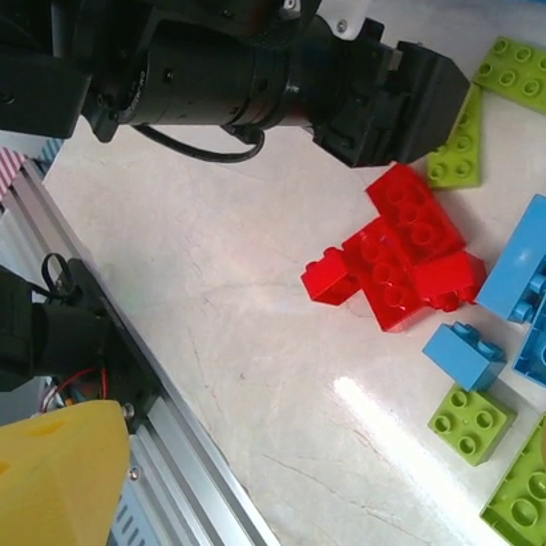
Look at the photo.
> Is the width of the small light blue brick at <456, 347> above 6 cm?
A) Yes B) No
B) No
> Check the length of the small light blue brick at <456, 347>.
A) 4 cm B) 1 cm C) 2 cm
A) 4 cm
> Estimate depth: the small light blue brick at <456, 347>.
A) 117 cm B) 27 cm C) 13 cm D) 56 cm
B) 27 cm
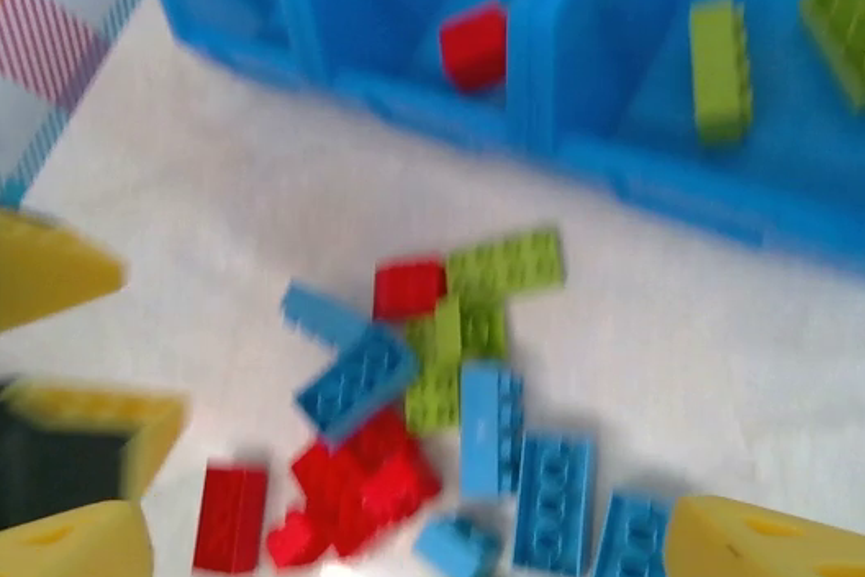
> Is the width of the light blue brick at <557, 471> above 4.8 cm?
A) No B) Yes
A) No
> Check the length of the light blue brick at <557, 471>.
A) 3 cm B) 6 cm
B) 6 cm
> Estimate depth: the light blue brick at <557, 471>.
A) 30 cm B) 48 cm
A) 30 cm
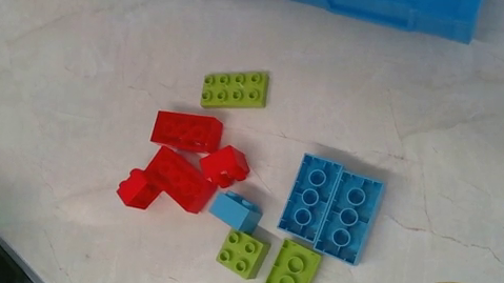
> Is the width of the small green brick at <233, 88> above 2 cm?
A) Yes B) No
A) Yes
> Check the length of the small blue brick at <230, 207>.
A) 4 cm B) 2 cm
A) 4 cm
> Estimate depth: the long green brick at <296, 264>.
A) 18 cm B) 32 cm
B) 32 cm
